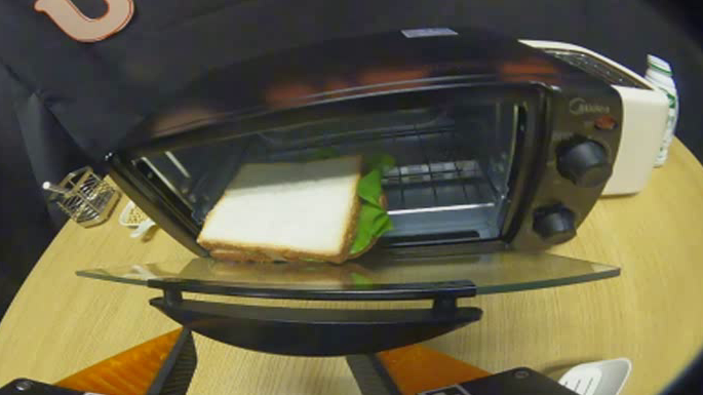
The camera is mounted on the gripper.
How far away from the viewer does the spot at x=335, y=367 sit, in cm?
25.8

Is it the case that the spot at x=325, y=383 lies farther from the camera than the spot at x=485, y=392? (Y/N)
Y

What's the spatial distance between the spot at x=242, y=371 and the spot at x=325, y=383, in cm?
8.4

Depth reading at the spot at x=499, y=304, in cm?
27.2

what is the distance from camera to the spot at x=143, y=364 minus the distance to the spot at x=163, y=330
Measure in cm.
-22.8

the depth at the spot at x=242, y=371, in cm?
26.7

